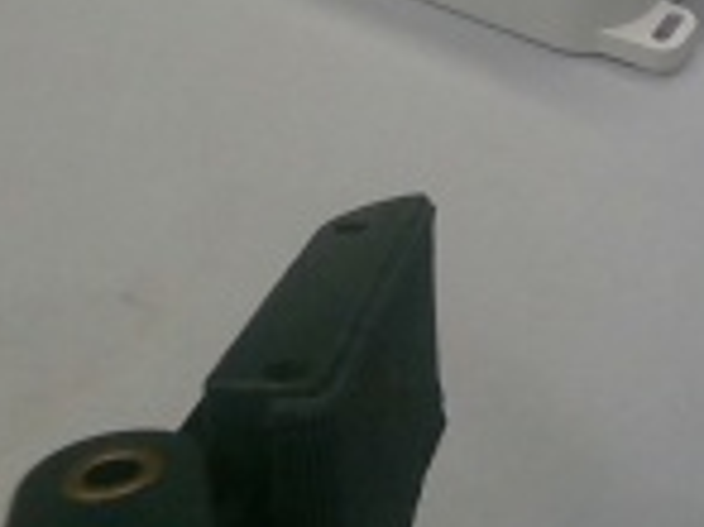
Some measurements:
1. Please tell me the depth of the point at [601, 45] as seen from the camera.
22.2 cm.
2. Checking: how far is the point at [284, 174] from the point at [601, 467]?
8.9 cm.
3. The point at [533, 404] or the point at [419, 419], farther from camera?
The point at [533, 404].
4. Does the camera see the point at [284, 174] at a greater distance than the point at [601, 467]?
Yes.
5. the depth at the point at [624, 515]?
16.1 cm.
